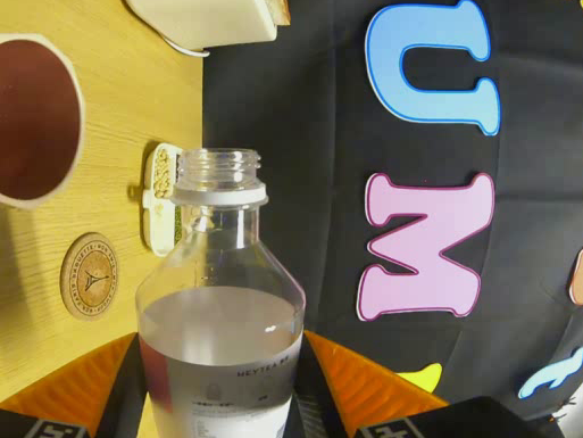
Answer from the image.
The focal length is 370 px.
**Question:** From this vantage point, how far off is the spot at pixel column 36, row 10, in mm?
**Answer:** 212

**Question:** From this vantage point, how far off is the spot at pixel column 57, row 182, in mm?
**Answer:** 130

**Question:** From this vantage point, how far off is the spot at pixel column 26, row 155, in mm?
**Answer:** 141

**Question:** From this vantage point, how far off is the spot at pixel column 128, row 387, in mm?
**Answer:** 99

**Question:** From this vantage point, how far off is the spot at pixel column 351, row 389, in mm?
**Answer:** 104

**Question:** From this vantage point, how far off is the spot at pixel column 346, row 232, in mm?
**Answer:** 749

